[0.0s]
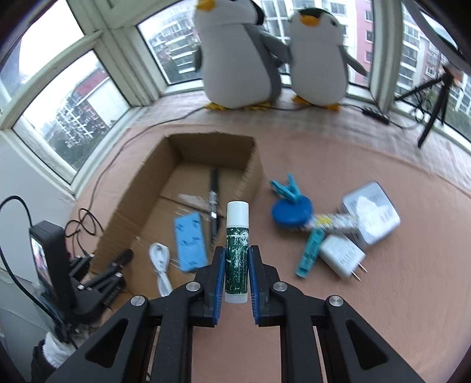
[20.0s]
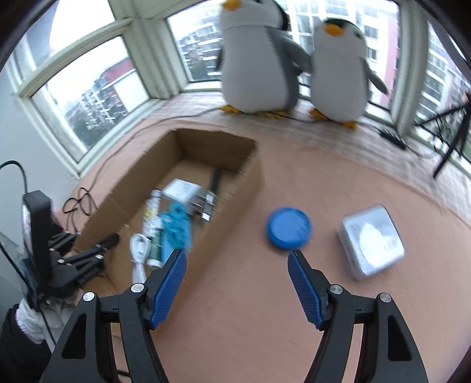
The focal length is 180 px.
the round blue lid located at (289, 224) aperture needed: 0.050 m
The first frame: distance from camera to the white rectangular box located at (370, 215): 0.171 m
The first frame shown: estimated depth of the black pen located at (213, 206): 0.236 m
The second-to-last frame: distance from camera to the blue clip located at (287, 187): 0.221 m
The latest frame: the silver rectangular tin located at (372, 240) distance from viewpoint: 0.149 m
